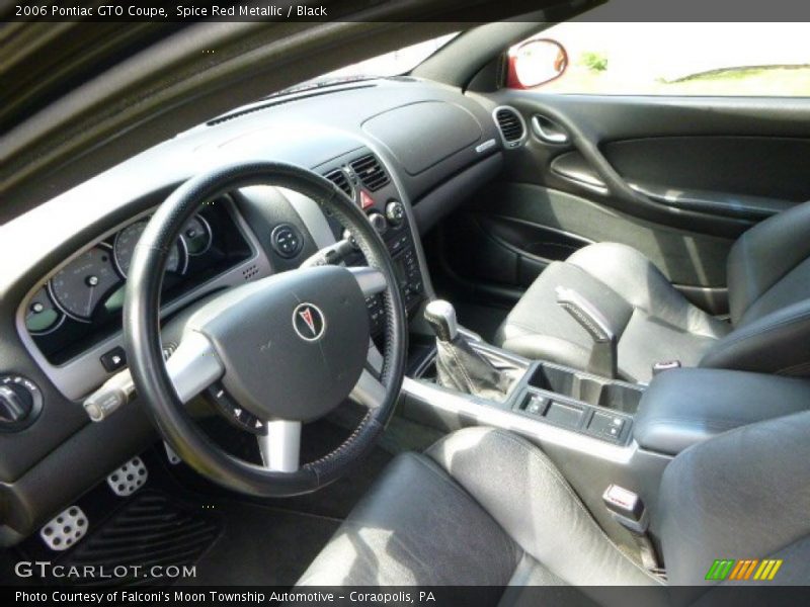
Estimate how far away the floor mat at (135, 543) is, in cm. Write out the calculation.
Edges: (52, 573), (219, 520)
Actual size ≈ 38.8 cm
Apparent size = √((219 − 52)² + (573 − 520)²) = 175 px
Focal length ≈ 760 px
Depth = focal length × actual size ÷ apparent size = 760 × 38.8 ÷ 175 = 168.5 cm
